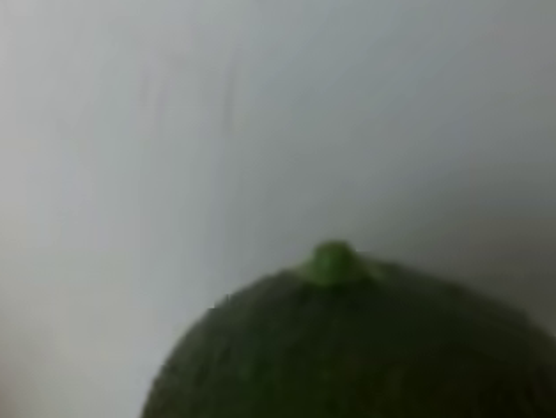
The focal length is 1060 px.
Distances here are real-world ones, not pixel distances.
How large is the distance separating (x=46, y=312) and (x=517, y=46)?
0.075 metres

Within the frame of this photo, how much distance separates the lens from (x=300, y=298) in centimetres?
10.7

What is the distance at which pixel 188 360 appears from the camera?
0.108 meters

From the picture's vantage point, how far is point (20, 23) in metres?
0.138

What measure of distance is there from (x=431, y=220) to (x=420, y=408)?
2.09 inches

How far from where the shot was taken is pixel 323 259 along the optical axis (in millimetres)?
110

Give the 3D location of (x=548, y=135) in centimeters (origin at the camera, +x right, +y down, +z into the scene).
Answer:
(3.5, -1.0, 13.8)

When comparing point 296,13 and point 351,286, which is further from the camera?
point 296,13

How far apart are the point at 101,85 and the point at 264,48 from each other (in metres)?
0.022

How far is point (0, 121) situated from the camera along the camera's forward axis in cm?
14.4

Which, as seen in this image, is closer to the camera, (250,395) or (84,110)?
(250,395)

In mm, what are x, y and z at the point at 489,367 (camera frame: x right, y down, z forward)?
(20, 15, 99)

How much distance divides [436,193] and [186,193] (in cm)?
3.4

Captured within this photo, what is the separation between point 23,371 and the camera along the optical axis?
15.8 cm

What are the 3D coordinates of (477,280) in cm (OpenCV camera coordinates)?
(2.8, 1.0, 14.7)

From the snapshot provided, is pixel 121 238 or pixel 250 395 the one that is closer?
pixel 250 395

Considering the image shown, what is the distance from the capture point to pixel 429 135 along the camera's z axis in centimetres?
14.0

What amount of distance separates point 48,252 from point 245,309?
50 millimetres

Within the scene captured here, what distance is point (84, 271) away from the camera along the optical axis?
0.151 metres

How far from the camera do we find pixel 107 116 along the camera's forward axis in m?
0.142
